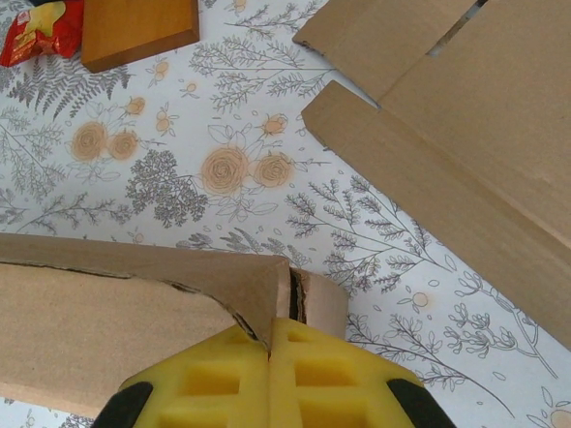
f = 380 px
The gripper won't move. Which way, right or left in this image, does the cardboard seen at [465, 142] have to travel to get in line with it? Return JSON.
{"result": "left"}
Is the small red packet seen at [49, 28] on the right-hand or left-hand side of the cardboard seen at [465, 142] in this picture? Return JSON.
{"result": "left"}
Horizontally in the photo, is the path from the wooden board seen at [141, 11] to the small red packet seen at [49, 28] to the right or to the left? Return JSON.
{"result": "left"}
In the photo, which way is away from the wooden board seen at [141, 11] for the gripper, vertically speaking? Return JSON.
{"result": "down"}
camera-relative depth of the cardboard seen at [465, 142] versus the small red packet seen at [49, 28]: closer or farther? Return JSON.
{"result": "closer"}
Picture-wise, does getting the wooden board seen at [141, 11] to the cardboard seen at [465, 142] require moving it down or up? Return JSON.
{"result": "down"}
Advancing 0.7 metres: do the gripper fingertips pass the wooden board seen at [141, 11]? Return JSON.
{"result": true}
